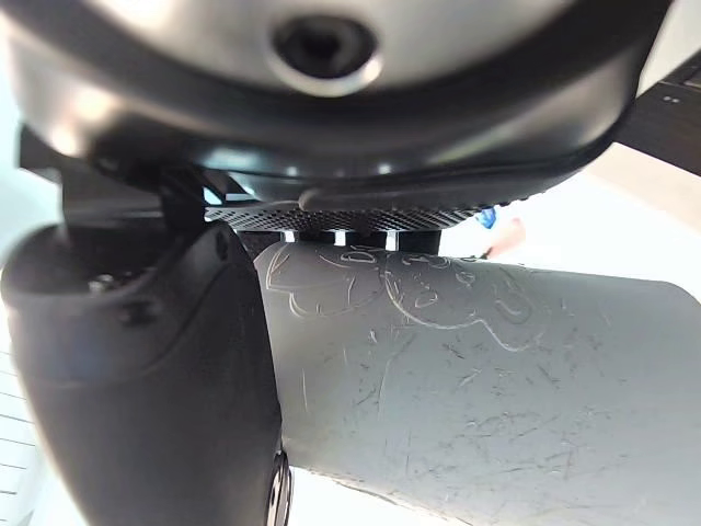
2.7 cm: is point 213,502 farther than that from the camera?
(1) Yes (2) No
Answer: 1
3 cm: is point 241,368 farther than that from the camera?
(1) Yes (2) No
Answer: 1
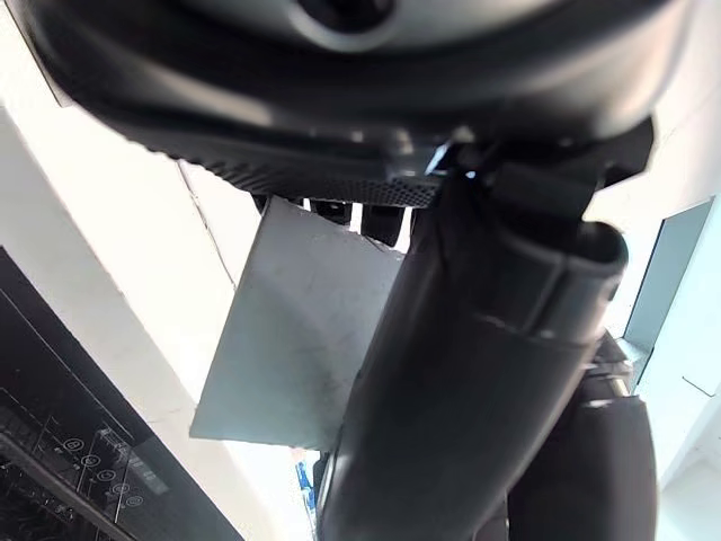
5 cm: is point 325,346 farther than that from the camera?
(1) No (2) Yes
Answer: 2
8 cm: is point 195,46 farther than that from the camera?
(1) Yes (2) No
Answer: 2
